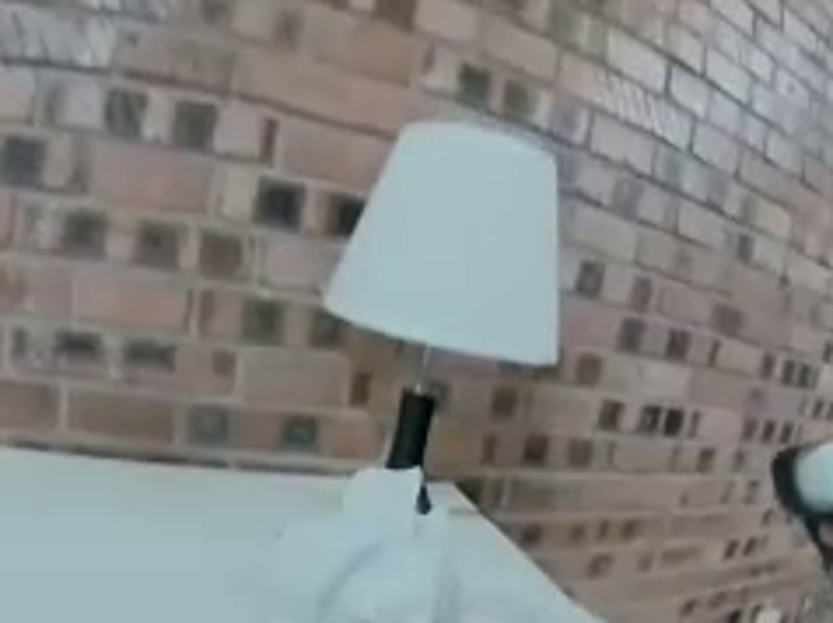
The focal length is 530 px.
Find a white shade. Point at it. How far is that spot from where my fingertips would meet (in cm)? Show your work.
Where the fingertips would meet: at (423, 607), depth: about 11.0 cm
White shade: at (453, 250), depth: about 39.0 cm
Ahead = object depth - fingertip depth = 39.0 - 11.0 = 28.0 cm
Right of the fingertips: about 4.1 cm
Down from the fingertips: about -14.0 cm
Distance = sqrt(ahead^2 + right^2 + down^2) = sqrt(28.0^2 + 4.1^2 + (-14.0)^2) = 31.6 cm
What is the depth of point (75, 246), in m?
0.47
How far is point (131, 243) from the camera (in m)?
0.49
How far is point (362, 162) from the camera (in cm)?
54.7
